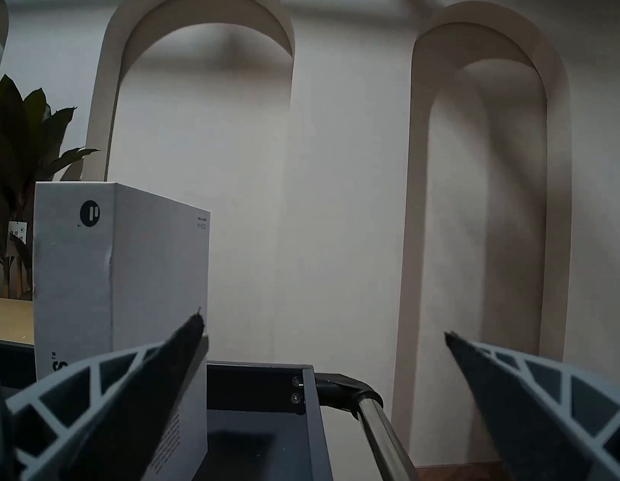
Input: Tell me the distance between the camera and the surface at (x=333, y=371). (Unit: meters)
Output: The surface at (x=333, y=371) sits about 1.49 metres away.
Input: Give me the range from the camera to the surface at (x=260, y=204). (Unit: meters)
Output: About 1.67 metres from the camera.
Input: What's the 3D distance the surface at (x=414, y=384) to the surface at (x=407, y=40)? (Unit: meters)
Output: Straight line: 1.57 metres.
Input: Less than 0.86 metres from the camera: is that where the surface at (x=362, y=102) is? (yes/no)
Output: no
Input: What is the depth value of the surface at (x=203, y=136)? (Unit: meters)
Output: I'd say 1.66 metres.
